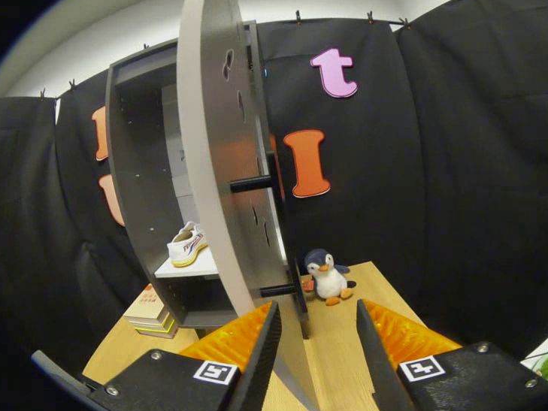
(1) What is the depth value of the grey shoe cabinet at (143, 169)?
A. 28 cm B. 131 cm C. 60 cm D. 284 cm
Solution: C
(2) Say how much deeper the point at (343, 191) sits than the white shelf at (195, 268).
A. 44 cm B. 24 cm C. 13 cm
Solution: A
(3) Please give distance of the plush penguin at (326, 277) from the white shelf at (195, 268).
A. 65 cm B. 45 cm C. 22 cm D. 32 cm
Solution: B
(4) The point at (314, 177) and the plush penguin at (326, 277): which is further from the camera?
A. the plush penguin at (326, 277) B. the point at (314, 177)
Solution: B
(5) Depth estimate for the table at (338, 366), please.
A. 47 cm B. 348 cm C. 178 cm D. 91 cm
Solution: A
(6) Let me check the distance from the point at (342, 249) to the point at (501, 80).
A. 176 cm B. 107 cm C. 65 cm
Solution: B
